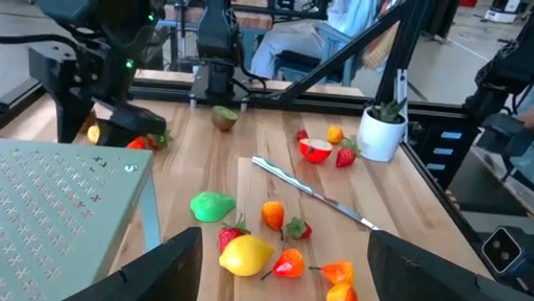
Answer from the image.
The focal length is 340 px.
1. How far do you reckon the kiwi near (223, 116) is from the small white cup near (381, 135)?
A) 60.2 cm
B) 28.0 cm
B) 28.0 cm
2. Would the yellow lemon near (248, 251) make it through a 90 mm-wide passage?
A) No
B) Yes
B) Yes
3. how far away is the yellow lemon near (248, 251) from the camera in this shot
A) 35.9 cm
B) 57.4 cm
A) 35.9 cm
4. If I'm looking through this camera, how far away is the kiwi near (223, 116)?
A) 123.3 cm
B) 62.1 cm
B) 62.1 cm
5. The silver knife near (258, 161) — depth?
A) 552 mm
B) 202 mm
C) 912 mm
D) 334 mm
A) 552 mm
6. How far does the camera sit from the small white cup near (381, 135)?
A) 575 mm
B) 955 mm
A) 575 mm
